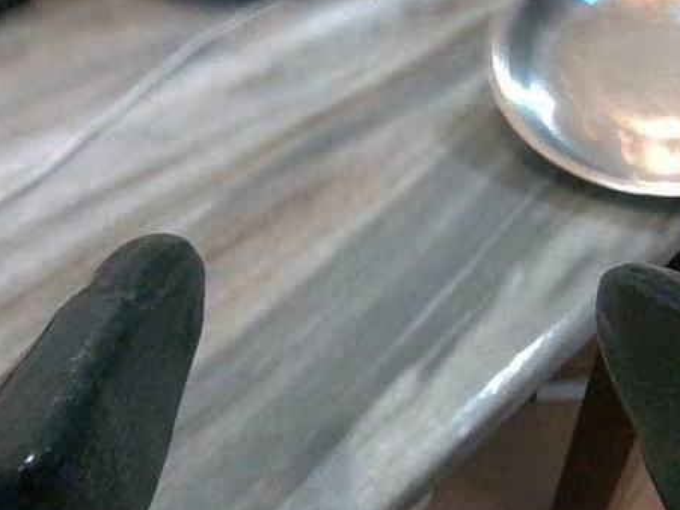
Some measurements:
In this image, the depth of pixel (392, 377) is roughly 194mm.
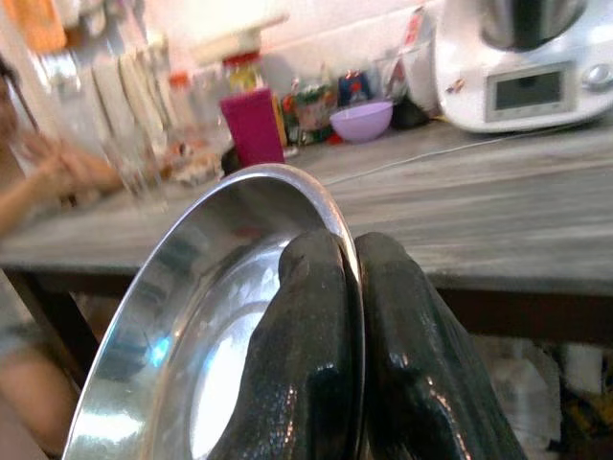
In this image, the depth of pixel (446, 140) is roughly 674mm.
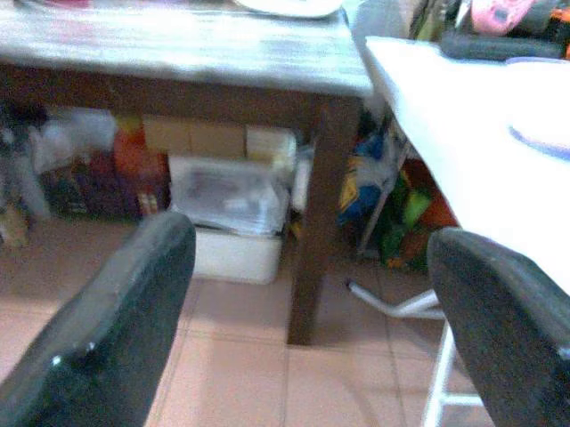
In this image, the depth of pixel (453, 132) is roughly 375mm.
